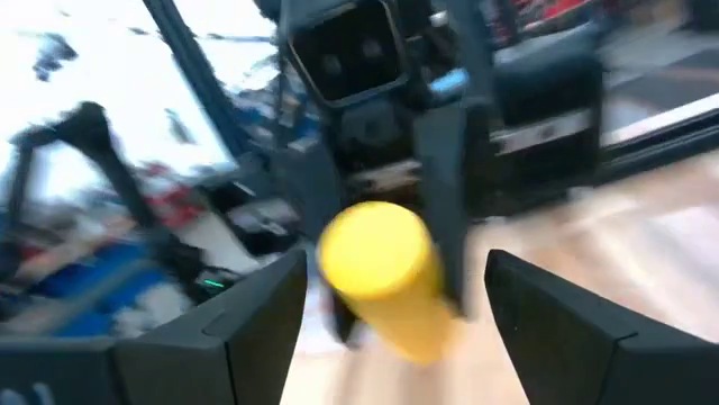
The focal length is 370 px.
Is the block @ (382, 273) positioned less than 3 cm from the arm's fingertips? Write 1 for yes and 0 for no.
1
